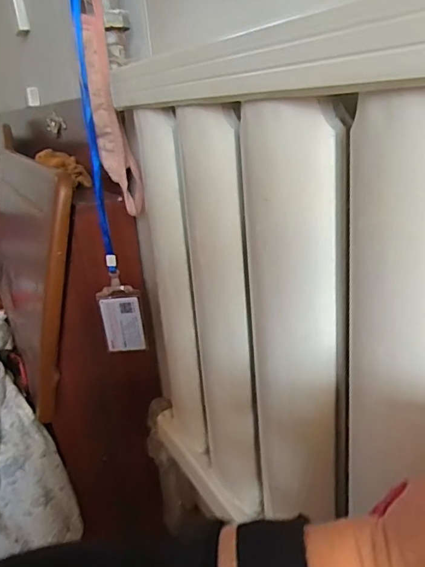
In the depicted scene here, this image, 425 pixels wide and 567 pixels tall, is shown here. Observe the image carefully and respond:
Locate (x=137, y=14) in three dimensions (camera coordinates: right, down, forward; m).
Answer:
(-0.094, -0.335, 0.582)

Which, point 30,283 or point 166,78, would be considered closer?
point 166,78

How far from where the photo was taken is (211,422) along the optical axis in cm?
57.1

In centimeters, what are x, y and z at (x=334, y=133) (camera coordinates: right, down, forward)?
(7.2, -8.9, 28.5)

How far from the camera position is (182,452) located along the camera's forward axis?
0.63m

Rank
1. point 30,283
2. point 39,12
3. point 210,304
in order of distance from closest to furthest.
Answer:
1. point 210,304
2. point 30,283
3. point 39,12

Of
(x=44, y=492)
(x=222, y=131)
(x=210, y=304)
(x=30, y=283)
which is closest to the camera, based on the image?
(x=222, y=131)

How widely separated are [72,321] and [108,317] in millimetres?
85

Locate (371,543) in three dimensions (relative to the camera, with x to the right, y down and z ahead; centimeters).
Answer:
(6.5, 10.6, 20.6)

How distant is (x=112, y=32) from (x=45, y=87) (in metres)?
0.75

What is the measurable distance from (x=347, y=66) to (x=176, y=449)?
0.53 meters

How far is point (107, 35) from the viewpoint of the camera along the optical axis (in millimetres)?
541

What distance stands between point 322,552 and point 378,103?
0.21 m

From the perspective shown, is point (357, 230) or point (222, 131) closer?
point (357, 230)

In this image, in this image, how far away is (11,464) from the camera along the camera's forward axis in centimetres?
72.3

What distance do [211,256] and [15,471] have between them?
20.03 inches

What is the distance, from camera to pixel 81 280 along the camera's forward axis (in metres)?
0.73

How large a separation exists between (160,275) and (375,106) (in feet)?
1.27

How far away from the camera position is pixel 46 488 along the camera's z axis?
0.76m

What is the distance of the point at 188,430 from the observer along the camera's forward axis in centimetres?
62.4

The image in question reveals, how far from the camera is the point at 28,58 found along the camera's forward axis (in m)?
1.15

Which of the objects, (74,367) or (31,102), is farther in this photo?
(31,102)

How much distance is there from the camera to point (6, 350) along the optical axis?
914 millimetres
